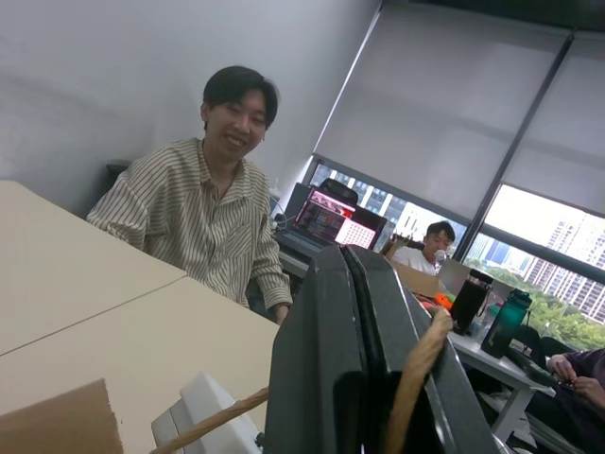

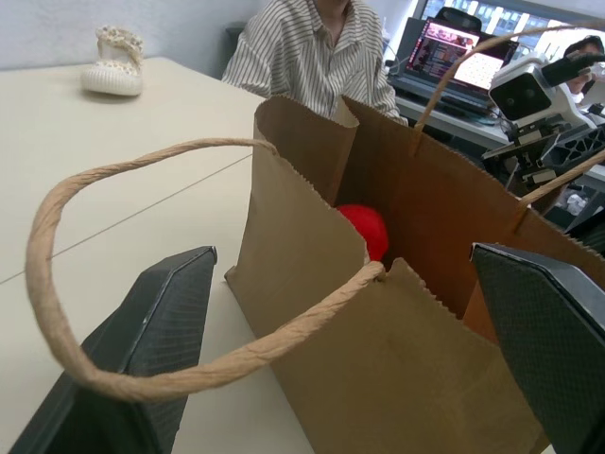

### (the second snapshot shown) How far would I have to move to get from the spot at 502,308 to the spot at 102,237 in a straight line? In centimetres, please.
30.8 centimetres

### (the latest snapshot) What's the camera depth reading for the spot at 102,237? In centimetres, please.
I'd estimate 31.1 centimetres.

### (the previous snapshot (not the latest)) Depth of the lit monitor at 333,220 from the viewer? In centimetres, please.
The lit monitor at 333,220 sits about 156.2 centimetres away.

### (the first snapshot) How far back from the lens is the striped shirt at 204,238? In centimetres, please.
Estimated at 100.6 centimetres.

